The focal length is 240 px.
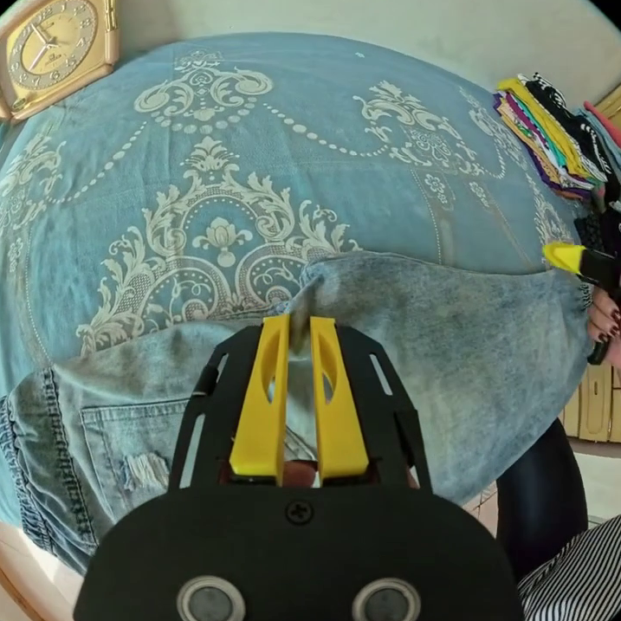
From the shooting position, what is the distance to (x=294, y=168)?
39.3cm

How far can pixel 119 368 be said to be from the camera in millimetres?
223

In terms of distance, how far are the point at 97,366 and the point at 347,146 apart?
55.9 cm

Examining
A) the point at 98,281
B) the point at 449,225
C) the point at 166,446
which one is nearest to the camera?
the point at 166,446

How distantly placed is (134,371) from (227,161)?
0.367 meters

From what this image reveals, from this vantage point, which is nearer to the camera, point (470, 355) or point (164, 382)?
point (164, 382)

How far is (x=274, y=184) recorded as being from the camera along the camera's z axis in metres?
0.378

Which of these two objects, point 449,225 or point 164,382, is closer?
point 164,382

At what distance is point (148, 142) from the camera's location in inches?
13.84

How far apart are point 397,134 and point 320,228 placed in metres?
0.360

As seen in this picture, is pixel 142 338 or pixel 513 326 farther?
pixel 513 326

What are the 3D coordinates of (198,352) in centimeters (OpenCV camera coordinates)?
(-12.5, 4.5, 25.1)

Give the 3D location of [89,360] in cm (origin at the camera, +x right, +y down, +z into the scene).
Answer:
(-27.5, 5.7, 22.1)

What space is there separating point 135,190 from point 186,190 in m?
0.100

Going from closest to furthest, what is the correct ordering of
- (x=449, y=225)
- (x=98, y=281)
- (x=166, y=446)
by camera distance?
(x=166, y=446) → (x=98, y=281) → (x=449, y=225)

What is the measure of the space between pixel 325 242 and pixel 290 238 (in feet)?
0.178

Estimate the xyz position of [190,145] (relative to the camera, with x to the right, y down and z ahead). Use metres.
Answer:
(-0.220, -0.317, 0.366)

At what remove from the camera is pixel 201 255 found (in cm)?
33.0

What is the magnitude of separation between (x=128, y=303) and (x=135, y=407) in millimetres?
162

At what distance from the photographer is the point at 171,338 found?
0.252 m

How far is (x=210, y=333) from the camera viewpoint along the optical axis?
0.262 m

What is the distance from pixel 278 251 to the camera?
355 millimetres

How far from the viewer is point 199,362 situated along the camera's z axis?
245 millimetres
